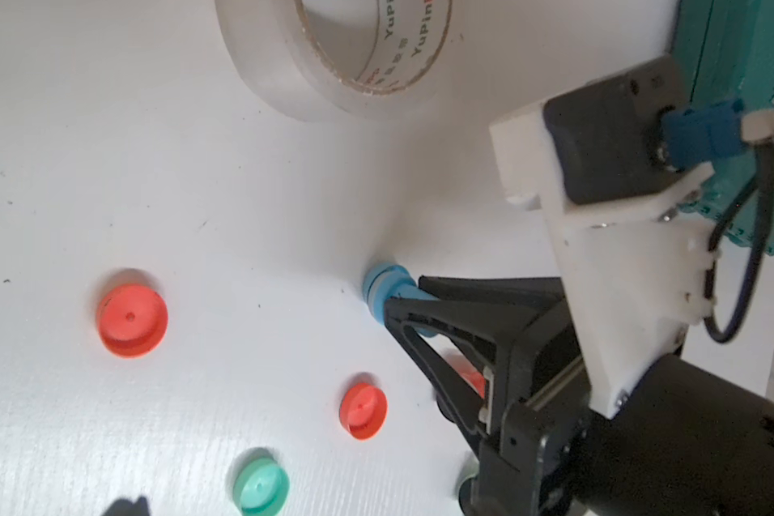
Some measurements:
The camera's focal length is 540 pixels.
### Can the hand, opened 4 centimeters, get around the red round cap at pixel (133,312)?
Yep

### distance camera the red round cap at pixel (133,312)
21.3 centimeters

